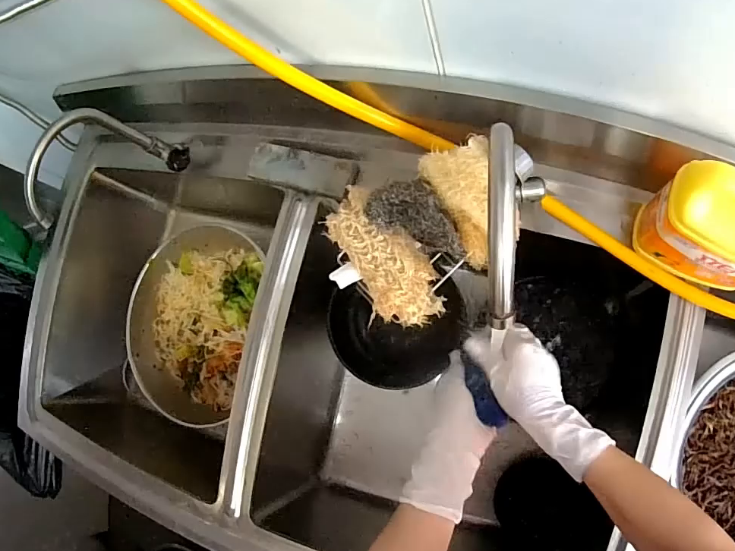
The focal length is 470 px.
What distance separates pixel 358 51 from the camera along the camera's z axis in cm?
50.1

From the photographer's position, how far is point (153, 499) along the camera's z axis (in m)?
0.59

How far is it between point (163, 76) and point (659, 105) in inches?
26.22

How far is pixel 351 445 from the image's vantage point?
794 millimetres

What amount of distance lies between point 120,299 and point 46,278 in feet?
0.56

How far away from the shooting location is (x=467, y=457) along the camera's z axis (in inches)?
16.31

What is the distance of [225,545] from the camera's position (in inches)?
21.82

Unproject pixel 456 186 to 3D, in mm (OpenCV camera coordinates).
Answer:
(70, -73, 371)

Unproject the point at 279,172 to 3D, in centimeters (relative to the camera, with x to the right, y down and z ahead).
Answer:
(-11.7, -13.4, 59.1)

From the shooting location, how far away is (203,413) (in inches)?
34.51

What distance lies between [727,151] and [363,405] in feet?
2.25

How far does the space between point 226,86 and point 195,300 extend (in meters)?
0.44

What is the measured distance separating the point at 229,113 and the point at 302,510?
742mm

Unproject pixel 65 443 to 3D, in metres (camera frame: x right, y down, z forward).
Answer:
(-0.550, 0.269, 0.660)

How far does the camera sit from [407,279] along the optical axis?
1.343ft

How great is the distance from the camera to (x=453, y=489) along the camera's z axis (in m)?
0.39

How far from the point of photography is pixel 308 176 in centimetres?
57.4
